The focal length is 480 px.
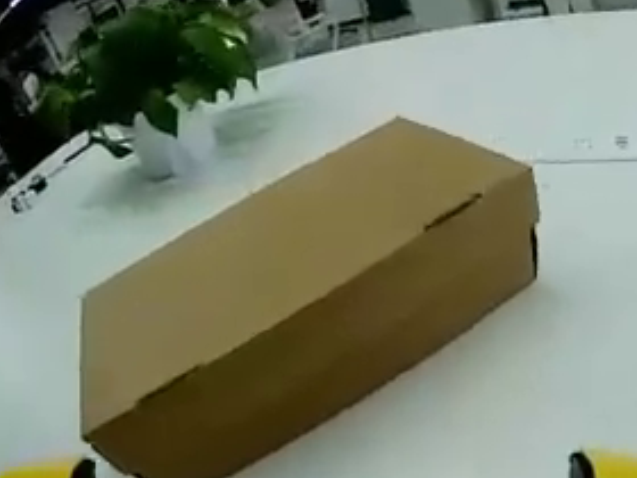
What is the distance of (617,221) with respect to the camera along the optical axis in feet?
1.063

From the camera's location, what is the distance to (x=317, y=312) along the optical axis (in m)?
0.242

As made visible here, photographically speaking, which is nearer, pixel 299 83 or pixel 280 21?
pixel 299 83

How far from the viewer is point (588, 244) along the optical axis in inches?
12.56

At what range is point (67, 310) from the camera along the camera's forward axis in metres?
0.543

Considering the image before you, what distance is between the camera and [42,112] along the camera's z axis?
64.7cm

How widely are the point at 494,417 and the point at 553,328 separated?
73 mm

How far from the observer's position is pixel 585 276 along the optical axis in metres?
0.296

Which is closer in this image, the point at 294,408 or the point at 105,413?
the point at 105,413

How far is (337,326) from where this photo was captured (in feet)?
0.825

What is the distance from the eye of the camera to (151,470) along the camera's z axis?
245 millimetres

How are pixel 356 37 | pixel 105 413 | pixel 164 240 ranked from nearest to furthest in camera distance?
pixel 105 413 < pixel 164 240 < pixel 356 37

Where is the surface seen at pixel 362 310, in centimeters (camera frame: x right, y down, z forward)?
(2.4, 3.8, 25.4)

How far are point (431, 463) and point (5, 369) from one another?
0.518 meters

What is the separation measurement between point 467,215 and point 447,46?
2.306ft

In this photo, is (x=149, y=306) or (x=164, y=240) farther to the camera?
(x=164, y=240)

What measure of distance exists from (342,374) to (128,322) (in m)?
0.139

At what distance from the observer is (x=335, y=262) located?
0.257m

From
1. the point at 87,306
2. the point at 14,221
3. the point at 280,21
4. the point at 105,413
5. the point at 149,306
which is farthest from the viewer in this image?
the point at 280,21

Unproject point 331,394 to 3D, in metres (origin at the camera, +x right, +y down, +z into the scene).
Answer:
(0.007, 0.092, 0.274)

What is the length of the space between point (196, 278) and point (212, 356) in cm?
7.8

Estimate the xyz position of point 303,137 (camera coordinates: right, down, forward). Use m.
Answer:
(-0.022, -0.149, 0.693)

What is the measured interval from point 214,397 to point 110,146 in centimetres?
73.3
